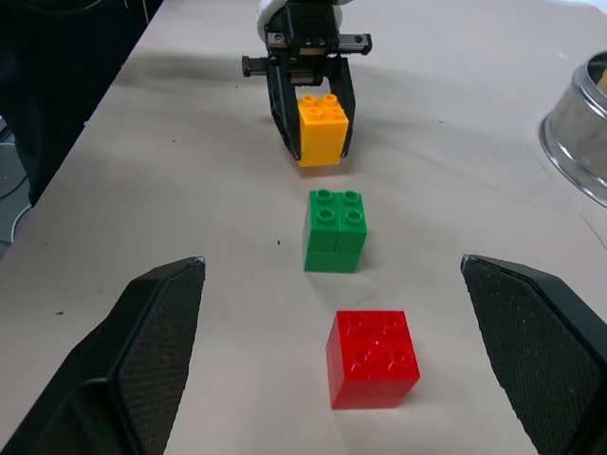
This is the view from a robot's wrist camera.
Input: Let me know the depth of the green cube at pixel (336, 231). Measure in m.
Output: The camera is 0.200 meters from the green cube at pixel (336, 231).
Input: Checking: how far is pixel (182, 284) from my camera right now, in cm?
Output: Close to 8.3 centimeters.
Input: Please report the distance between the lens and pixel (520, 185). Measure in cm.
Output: Roughly 29.6 centimeters from the viewpoint.
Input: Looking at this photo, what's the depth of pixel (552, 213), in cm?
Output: It's 27.7 centimeters away.
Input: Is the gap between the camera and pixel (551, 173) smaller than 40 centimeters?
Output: yep
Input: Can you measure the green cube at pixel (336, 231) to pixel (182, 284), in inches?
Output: They're about 4.9 inches apart.
